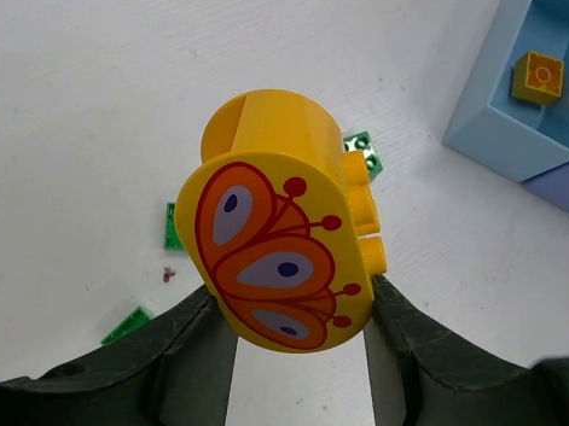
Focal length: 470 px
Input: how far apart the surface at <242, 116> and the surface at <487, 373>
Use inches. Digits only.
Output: 2.9
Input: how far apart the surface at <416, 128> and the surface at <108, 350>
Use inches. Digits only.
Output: 12.8
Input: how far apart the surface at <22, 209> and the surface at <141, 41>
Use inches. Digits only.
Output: 5.7
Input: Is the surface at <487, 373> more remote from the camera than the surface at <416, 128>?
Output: no
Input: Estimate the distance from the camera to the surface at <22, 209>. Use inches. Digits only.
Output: 12.8
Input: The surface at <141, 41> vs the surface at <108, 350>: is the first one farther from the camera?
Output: yes
